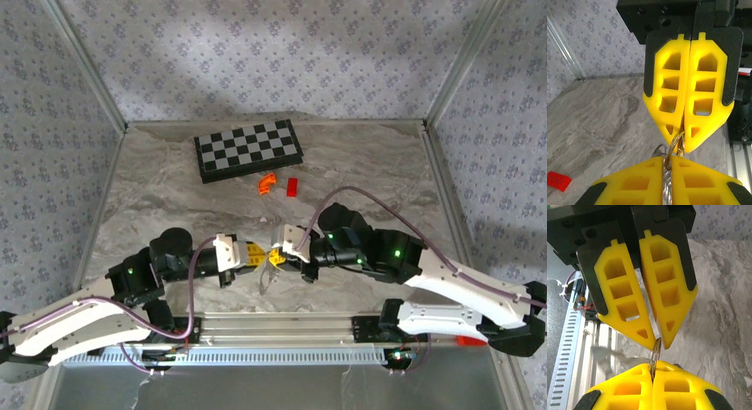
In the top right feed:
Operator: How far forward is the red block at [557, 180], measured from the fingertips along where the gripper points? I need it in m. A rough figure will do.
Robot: 0.22 m
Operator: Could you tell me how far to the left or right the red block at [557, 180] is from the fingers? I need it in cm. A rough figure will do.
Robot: left by 27 cm
